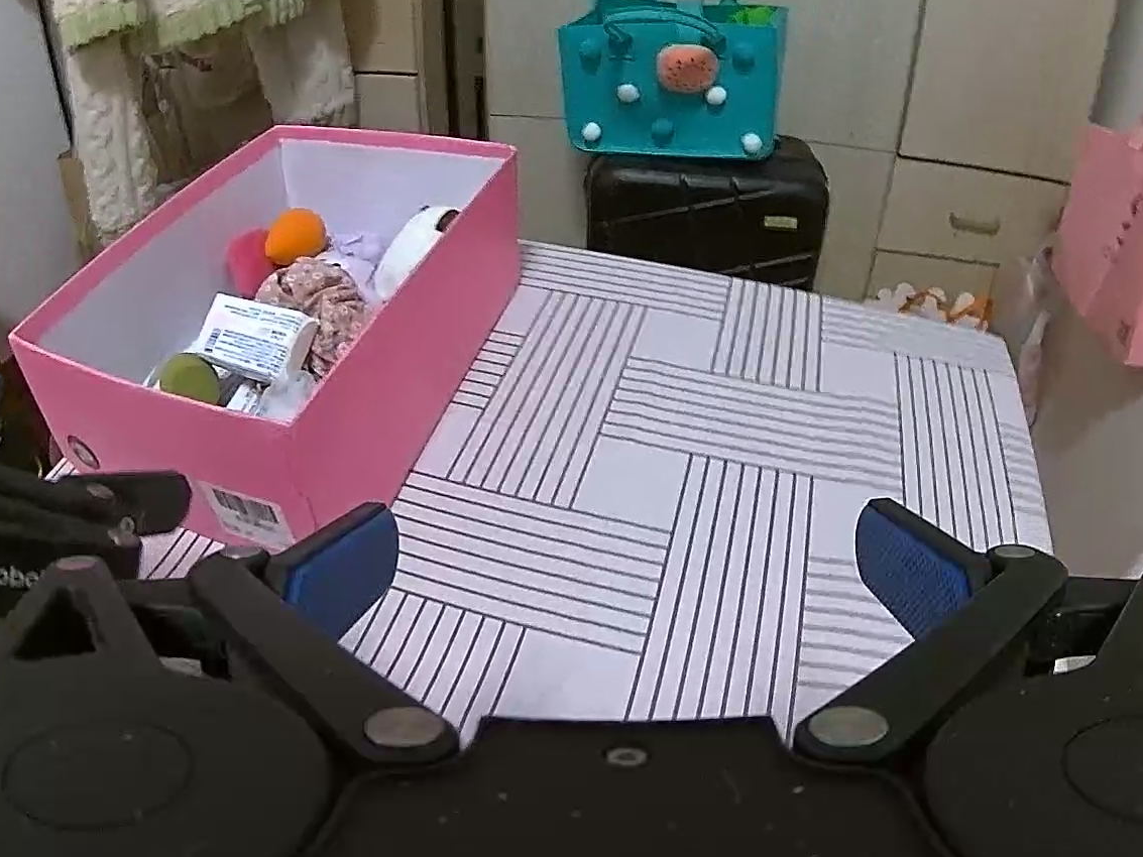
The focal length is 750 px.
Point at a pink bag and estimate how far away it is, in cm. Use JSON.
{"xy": [1131, 236], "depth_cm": 82.4}
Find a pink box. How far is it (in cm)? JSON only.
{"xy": [89, 349], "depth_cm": 36.5}
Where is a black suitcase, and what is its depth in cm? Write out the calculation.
Location: (727, 218)
Edge pixels: (586, 174), (826, 218)
Size in the image = √((826 - 586)² + (218 - 174)²) = 244 px
Physical size ≈ 35.1 cm
Distance = focal length × physical size / size in the image = 750 × 35.1 / 244 = 107.9 cm
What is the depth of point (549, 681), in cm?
30.5
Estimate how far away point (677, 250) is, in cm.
108.9
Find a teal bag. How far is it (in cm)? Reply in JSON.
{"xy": [661, 77], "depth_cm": 95.2}
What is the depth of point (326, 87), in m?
1.27
